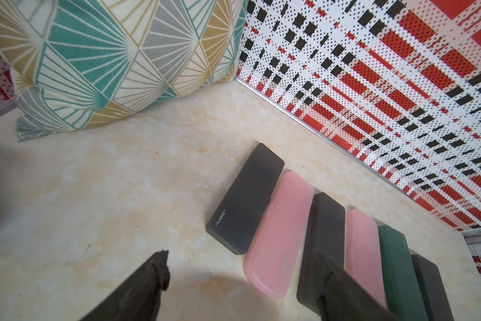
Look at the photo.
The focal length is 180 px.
<question>My fingers need to get to the cushion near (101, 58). Left or right, up or down, forward or back, by how much each, in cm?</question>
<answer>14.8 centimetres to the left; 9.1 centimetres up; 15.7 centimetres forward</answer>
<question>Can you tell me the distance from the gripper's fingers to the black case near (233, 225), in cm?</question>
<answer>18.0 centimetres</answer>
